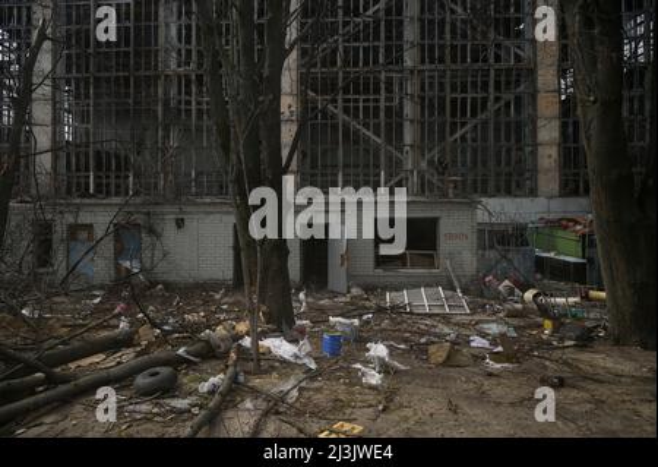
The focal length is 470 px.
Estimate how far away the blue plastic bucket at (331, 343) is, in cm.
632.0
